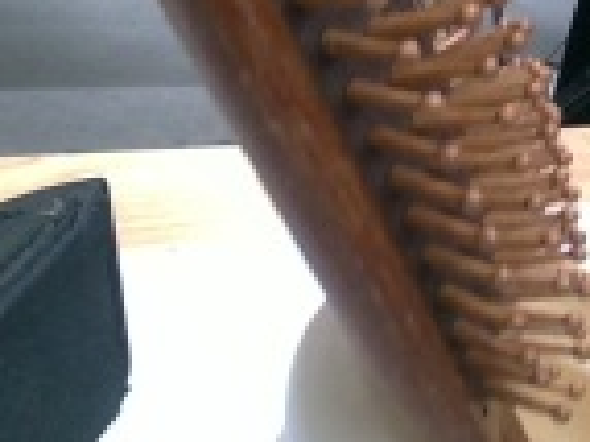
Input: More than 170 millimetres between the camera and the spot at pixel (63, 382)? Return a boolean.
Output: false
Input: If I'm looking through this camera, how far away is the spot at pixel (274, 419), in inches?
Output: approx. 11.5 inches
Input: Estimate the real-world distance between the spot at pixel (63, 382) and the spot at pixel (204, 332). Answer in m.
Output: approx. 0.234 metres
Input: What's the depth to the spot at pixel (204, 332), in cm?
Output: approx. 31.9 centimetres
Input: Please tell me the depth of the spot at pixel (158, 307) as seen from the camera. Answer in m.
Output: approx. 0.325 metres
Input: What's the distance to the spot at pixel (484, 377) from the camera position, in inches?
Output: approx. 5.3 inches
